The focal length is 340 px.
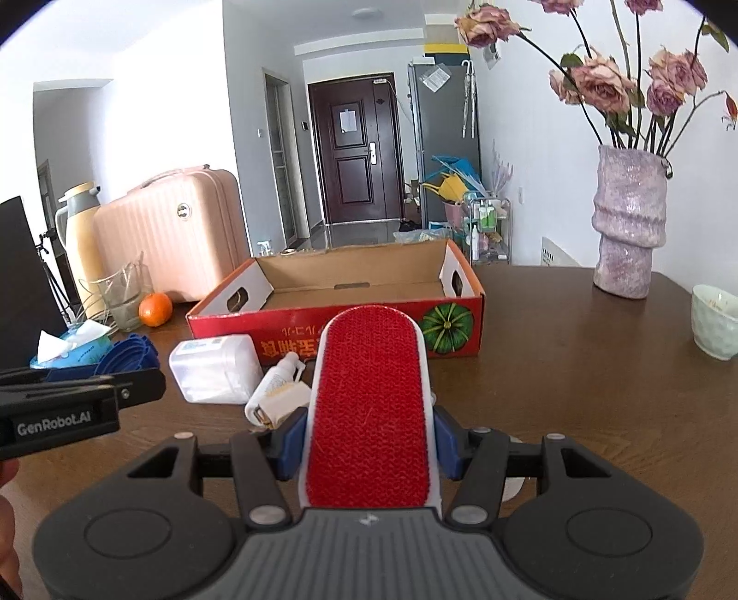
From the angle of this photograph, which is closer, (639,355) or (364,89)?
(639,355)

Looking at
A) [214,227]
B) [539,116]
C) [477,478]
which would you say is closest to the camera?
[477,478]

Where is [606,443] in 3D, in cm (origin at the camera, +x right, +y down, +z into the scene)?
(19.5, 9.0, 22.4)

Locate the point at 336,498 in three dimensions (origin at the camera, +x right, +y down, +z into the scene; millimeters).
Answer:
(-11, 53, 101)

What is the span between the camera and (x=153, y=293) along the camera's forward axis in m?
0.56

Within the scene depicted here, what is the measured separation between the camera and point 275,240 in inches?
130.52

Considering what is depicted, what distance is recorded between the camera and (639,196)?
0.35 metres

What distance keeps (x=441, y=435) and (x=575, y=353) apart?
12.08 inches

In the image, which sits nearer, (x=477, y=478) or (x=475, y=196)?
(x=477, y=478)

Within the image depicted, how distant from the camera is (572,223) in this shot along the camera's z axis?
1.04m

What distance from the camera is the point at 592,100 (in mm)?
256

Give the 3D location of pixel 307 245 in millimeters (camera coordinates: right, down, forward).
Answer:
(-719, -1013, 3818)

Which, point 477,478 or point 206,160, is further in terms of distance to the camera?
point 206,160

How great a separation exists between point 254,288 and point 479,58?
2.63 meters

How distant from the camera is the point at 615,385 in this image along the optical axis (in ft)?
0.92

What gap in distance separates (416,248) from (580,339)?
0.28m

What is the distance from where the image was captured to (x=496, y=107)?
179.7cm

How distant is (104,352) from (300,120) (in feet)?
14.02

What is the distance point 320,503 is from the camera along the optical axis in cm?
10.0

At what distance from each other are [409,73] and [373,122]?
1811 mm

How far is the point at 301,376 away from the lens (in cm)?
35.3

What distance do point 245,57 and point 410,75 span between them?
4.941 ft

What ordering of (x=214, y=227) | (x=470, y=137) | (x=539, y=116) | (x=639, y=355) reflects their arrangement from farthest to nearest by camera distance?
(x=470, y=137) > (x=539, y=116) > (x=214, y=227) > (x=639, y=355)
